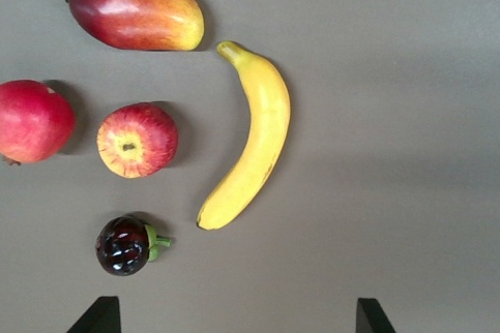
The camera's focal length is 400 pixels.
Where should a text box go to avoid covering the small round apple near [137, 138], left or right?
right
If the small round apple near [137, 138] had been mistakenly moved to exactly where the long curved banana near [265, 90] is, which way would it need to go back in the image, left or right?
left
